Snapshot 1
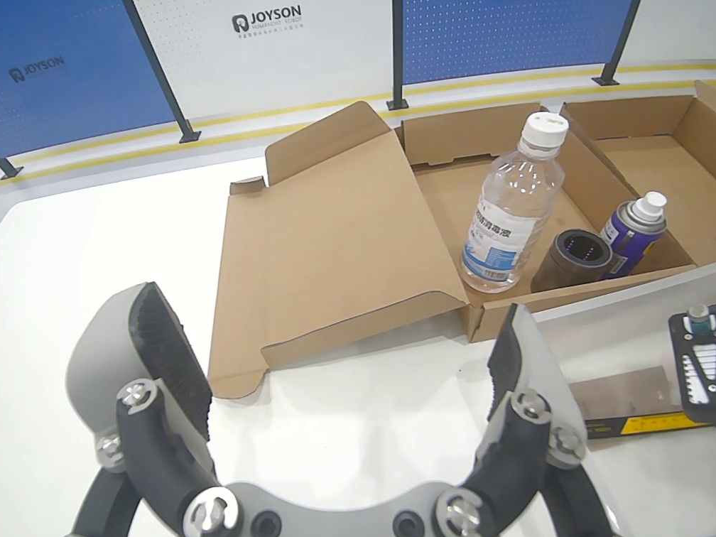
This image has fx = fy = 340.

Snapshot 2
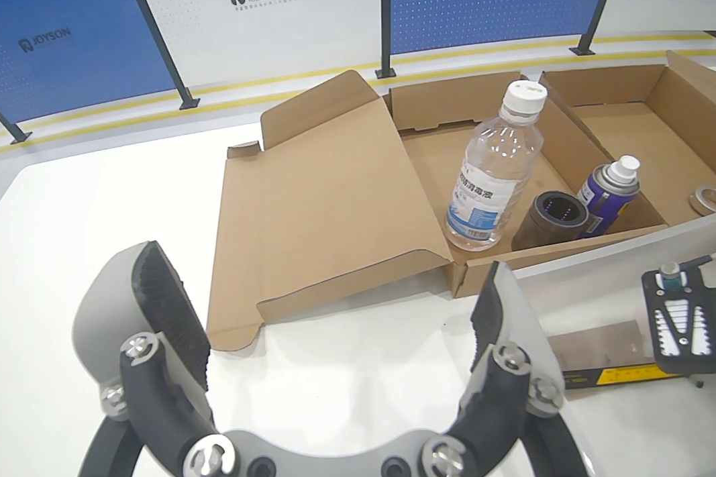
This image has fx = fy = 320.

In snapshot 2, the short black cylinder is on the right.
